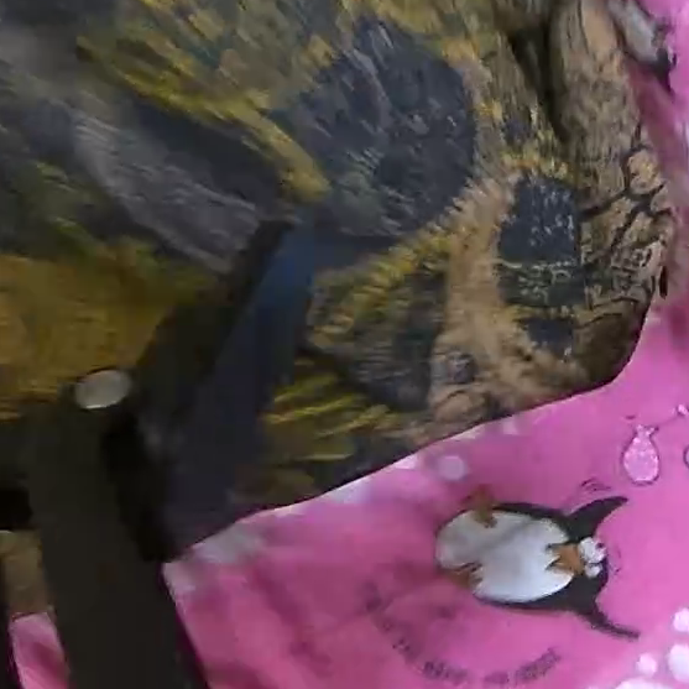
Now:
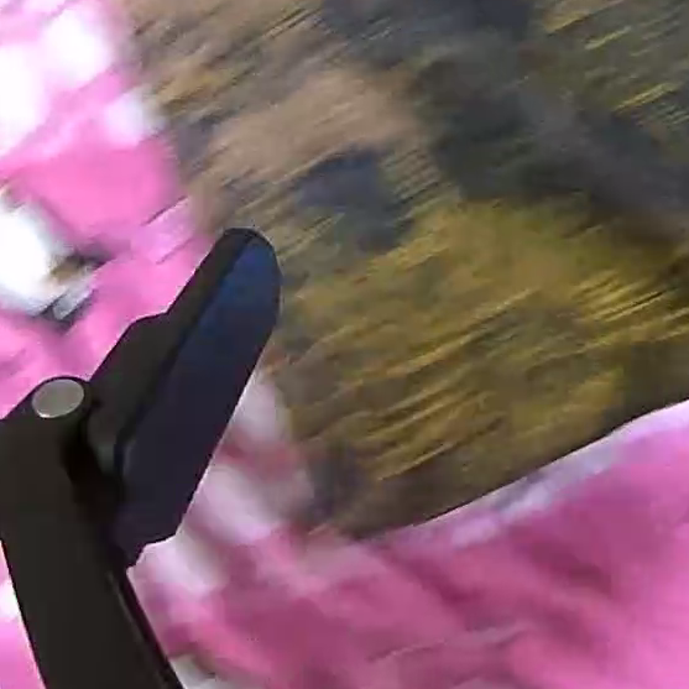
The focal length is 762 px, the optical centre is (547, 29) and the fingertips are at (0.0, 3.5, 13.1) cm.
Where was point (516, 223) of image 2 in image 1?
[50, 283]
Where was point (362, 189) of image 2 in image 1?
out of view
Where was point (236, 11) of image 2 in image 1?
out of view
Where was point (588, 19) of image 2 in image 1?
[185, 1]
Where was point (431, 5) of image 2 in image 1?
out of view
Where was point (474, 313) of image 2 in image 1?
[10, 394]
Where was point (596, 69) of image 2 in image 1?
[188, 70]
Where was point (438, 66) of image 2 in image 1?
out of view
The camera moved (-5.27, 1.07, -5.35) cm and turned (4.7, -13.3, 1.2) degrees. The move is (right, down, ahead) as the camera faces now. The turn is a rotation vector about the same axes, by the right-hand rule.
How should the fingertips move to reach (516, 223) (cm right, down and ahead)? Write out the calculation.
In image 1: (50, 283)
Lens distortion: too large to triangulate
Estimated depth ≈ 17.9 cm
Right of the camera = (x - centre x) · depth / focal length = (516 - 547) · 17.9 / 762 = -0.7 cm
Down from the camera = (y - centre y) · depth / focal length = (223 - 29) · 17.9 / 762 = 4.6 cm
Offset = (right, down, depth) - fingertips = (-0.7, 4.6, 17.9) - (0.0, 3.5, 13.1) = (-0.7, 1.1, 4.8) cm
Between the fingers? no
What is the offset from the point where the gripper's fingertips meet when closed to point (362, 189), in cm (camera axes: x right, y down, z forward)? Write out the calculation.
In image 1: out of view, so can't triangulate
Estimated depth ≈ 17.0 cm
Right of the camera ≈ -4.3 cm
Down from the camera ≈ 3.7 cm
Offset = (right, down, depth) - fingertips = (-4.3, 3.7, 17.0) - (0.0, 3.5, 13.1) = (-4.3, 0.2, 3.9) cm
Between the fingers? no
